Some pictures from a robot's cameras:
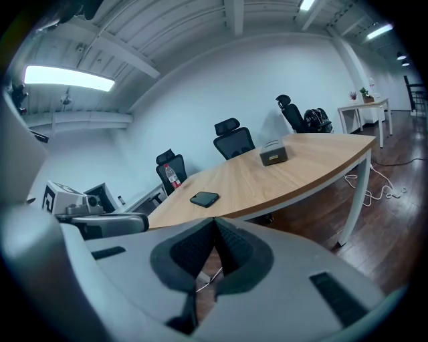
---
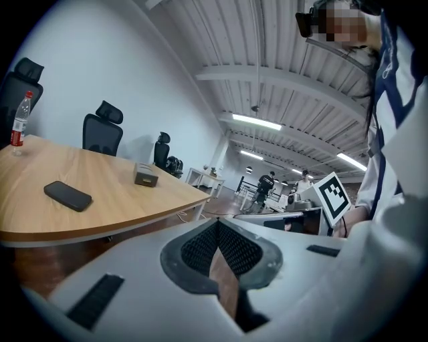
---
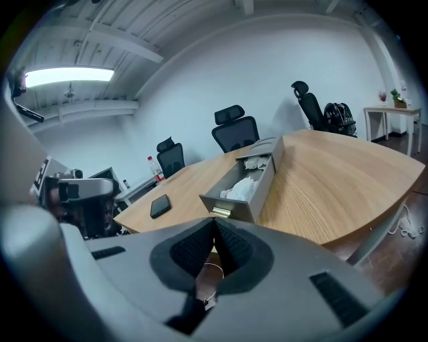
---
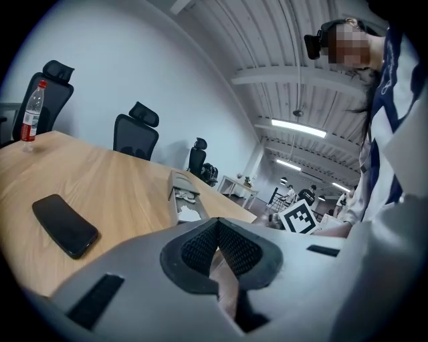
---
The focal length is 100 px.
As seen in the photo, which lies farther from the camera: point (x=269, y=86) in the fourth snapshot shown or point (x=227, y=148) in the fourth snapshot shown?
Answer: point (x=227, y=148) in the fourth snapshot shown
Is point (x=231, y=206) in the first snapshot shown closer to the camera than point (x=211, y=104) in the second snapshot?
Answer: yes
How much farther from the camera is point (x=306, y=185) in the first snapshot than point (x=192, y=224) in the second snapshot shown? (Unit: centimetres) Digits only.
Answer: 12
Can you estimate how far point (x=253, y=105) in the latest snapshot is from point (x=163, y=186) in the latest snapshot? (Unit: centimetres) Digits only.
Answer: 325
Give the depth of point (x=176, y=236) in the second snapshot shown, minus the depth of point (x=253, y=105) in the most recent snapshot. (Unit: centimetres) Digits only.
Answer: -253
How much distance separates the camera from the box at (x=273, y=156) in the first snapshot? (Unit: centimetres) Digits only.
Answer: 41
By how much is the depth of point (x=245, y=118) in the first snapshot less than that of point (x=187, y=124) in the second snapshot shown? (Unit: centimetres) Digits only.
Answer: 82
